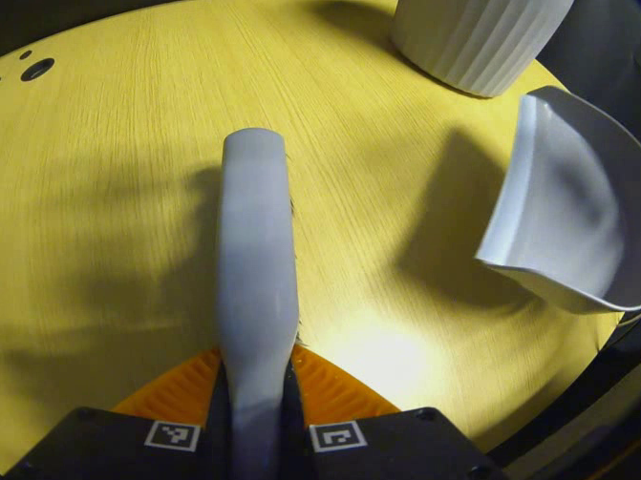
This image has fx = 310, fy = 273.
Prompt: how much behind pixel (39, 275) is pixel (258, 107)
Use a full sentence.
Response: Taking pixel (39, 275) as the reference, pixel (258, 107) is farther away by 93 mm.

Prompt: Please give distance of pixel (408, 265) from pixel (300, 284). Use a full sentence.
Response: The distance of pixel (408, 265) from pixel (300, 284) is about 76 mm.

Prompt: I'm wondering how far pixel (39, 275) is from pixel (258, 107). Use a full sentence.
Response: In the real scene, pixel (258, 107) and pixel (39, 275) are separated by 229 mm, point to point.

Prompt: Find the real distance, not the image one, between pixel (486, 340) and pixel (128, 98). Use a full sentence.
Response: distance from pixel (486, 340) to pixel (128, 98) is roughly 377 mm

